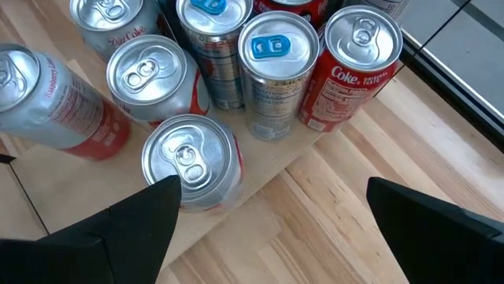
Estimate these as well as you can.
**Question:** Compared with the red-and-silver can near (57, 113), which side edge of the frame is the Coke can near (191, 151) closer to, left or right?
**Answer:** right

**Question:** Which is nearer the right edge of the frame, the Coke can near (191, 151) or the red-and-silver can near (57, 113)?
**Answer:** the Coke can

